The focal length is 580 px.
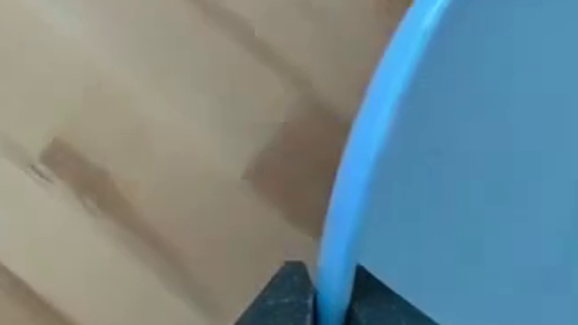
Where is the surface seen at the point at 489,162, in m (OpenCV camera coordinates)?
(0.043, 0.000, 0.126)

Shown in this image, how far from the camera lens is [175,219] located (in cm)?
21.5

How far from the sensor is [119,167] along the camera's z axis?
0.214 metres

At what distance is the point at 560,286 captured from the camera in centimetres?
14.7

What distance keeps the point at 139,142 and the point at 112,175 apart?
0.65 inches

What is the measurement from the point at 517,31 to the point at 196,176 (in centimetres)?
12.5

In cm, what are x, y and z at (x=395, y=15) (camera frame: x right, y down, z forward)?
(3.5, -4.9, 19.7)

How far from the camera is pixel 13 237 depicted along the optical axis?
0.730ft

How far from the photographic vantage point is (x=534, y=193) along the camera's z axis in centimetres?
13.7

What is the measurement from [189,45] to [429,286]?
12.5 cm

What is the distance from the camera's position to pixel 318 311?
0.088 m

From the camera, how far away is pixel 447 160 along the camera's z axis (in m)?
0.119

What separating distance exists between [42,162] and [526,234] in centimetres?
16.9

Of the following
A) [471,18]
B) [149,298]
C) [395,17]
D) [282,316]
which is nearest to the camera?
[282,316]

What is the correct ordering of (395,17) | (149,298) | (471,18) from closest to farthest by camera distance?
(471,18), (395,17), (149,298)

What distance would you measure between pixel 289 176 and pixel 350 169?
12.0cm

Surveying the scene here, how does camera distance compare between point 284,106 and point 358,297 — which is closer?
point 358,297

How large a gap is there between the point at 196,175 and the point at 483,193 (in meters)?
0.114

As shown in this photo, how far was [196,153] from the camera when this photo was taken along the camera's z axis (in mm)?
211

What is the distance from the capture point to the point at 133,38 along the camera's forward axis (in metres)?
0.206

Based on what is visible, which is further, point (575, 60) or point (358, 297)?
point (575, 60)

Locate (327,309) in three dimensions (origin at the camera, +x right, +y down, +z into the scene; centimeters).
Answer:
(0.6, 2.2, 8.8)

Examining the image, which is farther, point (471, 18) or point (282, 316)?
point (471, 18)
